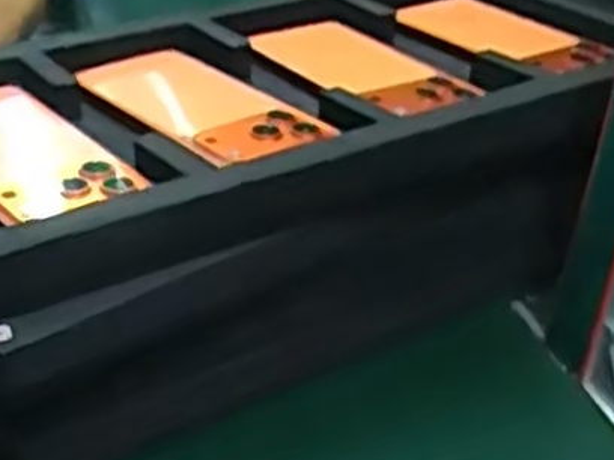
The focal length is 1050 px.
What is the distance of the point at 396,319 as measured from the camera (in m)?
0.593

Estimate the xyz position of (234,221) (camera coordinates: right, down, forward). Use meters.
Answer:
(-0.033, -0.004, 0.477)

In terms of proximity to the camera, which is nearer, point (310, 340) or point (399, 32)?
point (310, 340)

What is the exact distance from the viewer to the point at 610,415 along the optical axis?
561 mm

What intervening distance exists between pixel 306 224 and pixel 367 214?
0.141 feet

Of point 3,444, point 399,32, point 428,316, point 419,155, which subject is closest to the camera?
point 3,444

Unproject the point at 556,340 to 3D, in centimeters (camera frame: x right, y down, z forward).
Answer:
(13.7, 6.2, 59.5)

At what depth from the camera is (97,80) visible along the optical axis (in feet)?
2.060

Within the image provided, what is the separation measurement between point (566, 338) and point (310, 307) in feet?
0.487

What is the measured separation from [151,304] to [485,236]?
229mm

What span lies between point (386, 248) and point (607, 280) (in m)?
0.112

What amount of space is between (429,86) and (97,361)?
265 millimetres

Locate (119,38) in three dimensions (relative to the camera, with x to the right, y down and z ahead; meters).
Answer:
(-0.111, -0.113, 0.627)

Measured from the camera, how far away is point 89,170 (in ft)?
1.637

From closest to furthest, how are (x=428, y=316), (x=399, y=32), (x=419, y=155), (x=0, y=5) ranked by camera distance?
(x=419, y=155) < (x=428, y=316) < (x=399, y=32) < (x=0, y=5)

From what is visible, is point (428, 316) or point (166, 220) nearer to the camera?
point (166, 220)

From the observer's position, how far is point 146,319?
456mm

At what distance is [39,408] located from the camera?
0.440 m

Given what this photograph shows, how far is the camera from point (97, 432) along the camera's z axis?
482 mm

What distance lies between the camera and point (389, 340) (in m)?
0.596

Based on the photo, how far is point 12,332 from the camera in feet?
1.380

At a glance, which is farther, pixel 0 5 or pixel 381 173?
pixel 0 5

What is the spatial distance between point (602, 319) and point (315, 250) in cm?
15.7
